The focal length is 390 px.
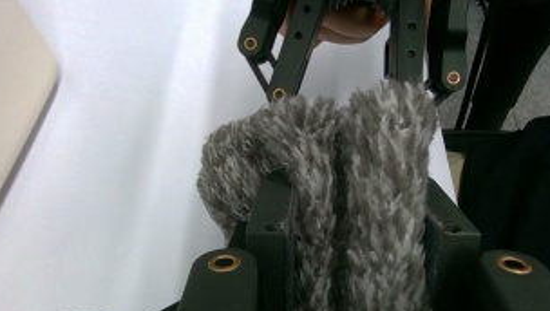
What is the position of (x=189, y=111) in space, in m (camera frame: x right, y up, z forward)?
(-0.065, 0.034, 0.309)

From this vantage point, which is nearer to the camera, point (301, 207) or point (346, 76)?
point (301, 207)

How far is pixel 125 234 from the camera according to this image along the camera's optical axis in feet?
0.866

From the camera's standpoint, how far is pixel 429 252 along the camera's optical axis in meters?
0.075

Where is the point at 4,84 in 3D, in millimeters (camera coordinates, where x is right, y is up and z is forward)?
(-173, 45, 269)

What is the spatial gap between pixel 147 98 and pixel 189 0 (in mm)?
109

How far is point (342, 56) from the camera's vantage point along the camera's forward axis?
329mm

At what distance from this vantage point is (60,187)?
28.2cm

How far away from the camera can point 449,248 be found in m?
0.071

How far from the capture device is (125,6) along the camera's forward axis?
1.196ft

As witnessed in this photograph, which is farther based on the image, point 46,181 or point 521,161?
point 521,161

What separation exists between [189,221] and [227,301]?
0.213 metres

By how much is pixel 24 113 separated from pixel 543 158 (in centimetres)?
44.0

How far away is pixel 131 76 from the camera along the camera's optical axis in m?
0.326

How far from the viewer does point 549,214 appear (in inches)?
12.66

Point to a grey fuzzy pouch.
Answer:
(351, 192)

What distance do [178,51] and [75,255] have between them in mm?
177

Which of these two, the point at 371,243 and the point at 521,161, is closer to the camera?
the point at 371,243
